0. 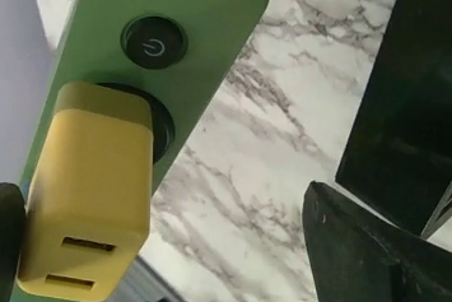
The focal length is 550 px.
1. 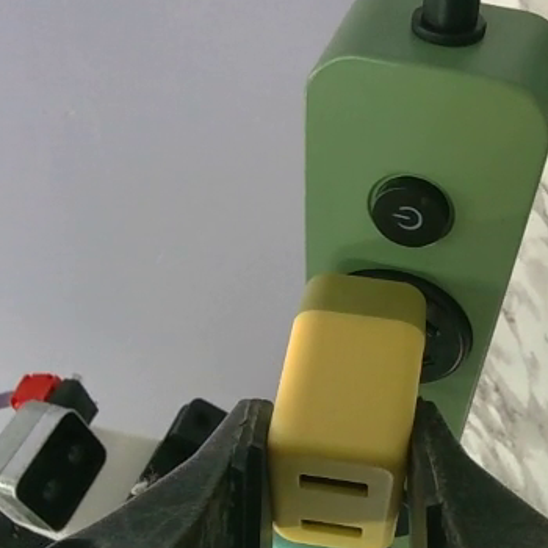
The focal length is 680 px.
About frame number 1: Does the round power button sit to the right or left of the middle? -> Right.
